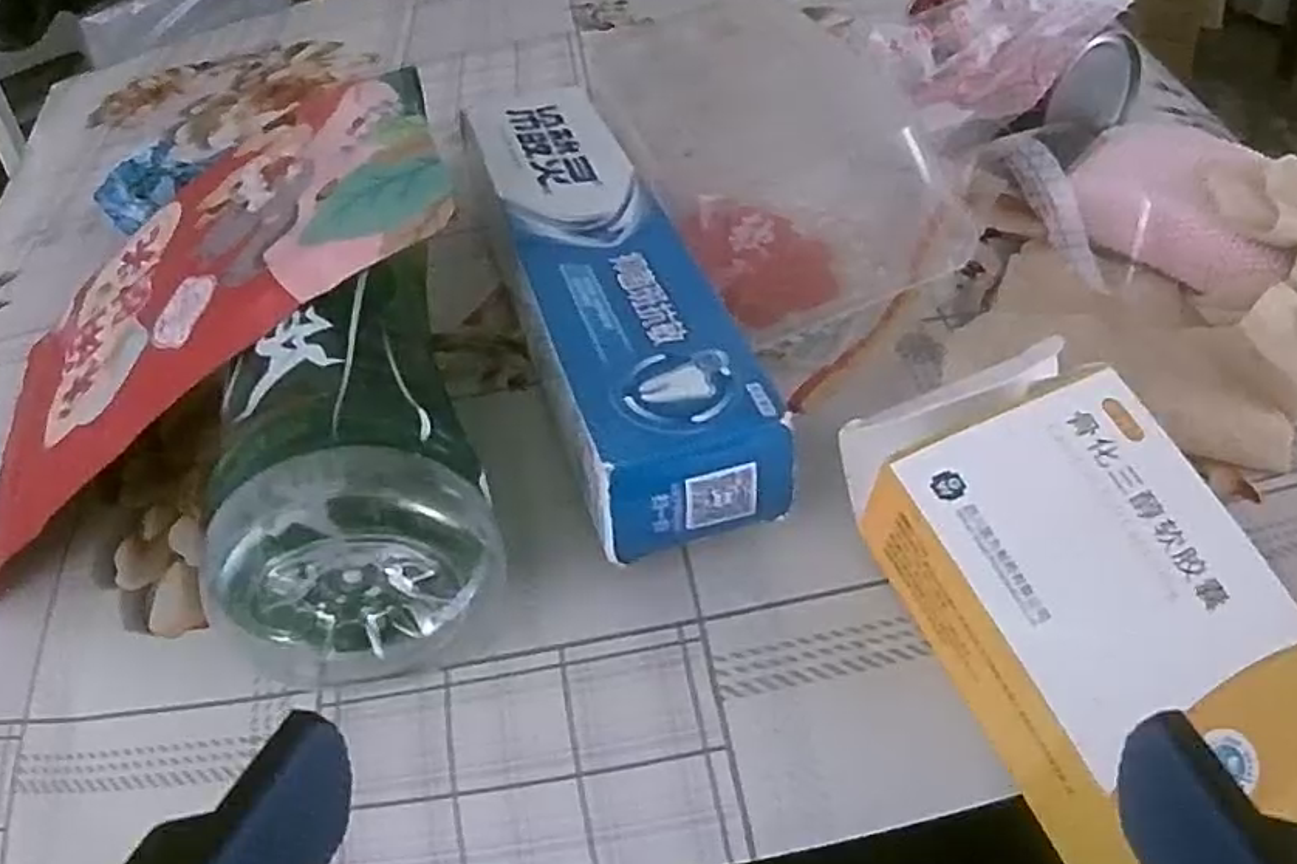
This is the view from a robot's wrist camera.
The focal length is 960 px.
(1) From which side should air be blown at the green plastic bottle at column 345, row 490 to move it away from the photo's middle, left or right?
Solution: Right.
(2) After spinning the image a full circle, would the yellow-and-white medicine box at column 1112, row 598 lie left or right of centre?
Solution: Right.
(3) Suppose I mirror this picture across its vertical axis. Would the yellow-and-white medicine box at column 1112, row 598 then appear on the right or left?
Solution: Left.
(4) If the camera turned toward the red snack bag at column 181, row 321 and badly overshot, from which edge of the view would the red snack bag at column 181, row 321 leave, right or left?
Solution: Right.
(5) Taking x to grow rightward, would the offset dx = x_object - x_centre for the red snack bag at column 181, row 321 be negative or positive?
Solution: Negative.
